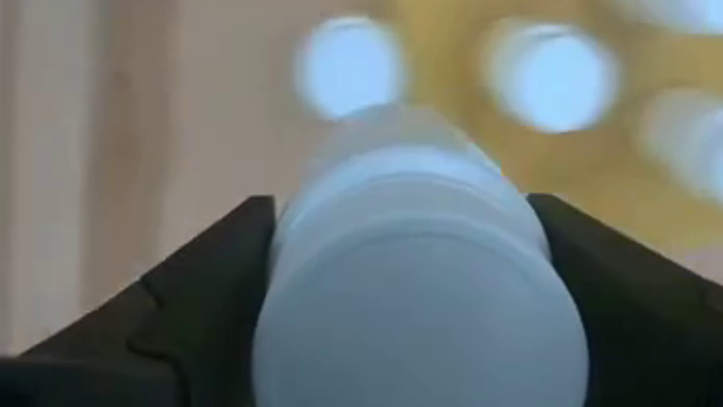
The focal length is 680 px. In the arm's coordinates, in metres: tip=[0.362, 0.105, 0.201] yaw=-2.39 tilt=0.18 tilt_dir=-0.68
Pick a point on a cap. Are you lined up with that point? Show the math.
Cap: at (348, 59)
Going straight down, the gripper lands at: (403, 219)
Offset right in the image ≈ -0.010 m
Offset up in the image ≈ 0.010 m
Image right, in the arm's axes = (cos(yaw), sin(yaw)) = (cos(-2.39), sin(-2.39)) = (-0.731, -0.683)
Image up, in the arm's axes = (-sin(yaw), cos(yaw)) = (0.683, -0.731)
Move = offset right * image right + offset up * image up = -0.010 * (-0.731, -0.683) + 0.010 * (0.683, -0.731) = (0.014, 0.000) m
New position = tip + move = (0.362, 0.105) + (0.014, 0.000) = (0.376, 0.105) m
Length of the move = sqrt(0.014^2 + 0.000^2) = 0.014 m
Lined up (within 0.02 m)? 0.014 < 0.02, so yes
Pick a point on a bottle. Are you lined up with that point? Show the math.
Bottle: at (424, 355)
Going straight down, the gripper lands at: (403, 219)
Offset right in the image ≈ -0.001 m
Offset up in the image ≈ -0.001 m
Image right, in the arm's axes = (cos(yaw), sin(yaw)) = (cos(-2.39), sin(-2.39)) = (-0.731, -0.683)
Image up, in the arm's axes = (-sin(yaw), cos(yaw)) = (0.683, -0.731)
Move = offset right * image right + offset up * image up = -0.001 * (-0.731, -0.683) + (-0.001) * (0.683, -0.731) = (0.000, 0.001) m
New position = tip + move = (0.362, 0.105) + (0.000, 0.001) = (0.362, 0.106) m
Length of the move = sqrt(0.000^2 + 0.001^2) = 0.001 m
Lined up (within 0.02 m)? 0.001 < 0.02, so yes
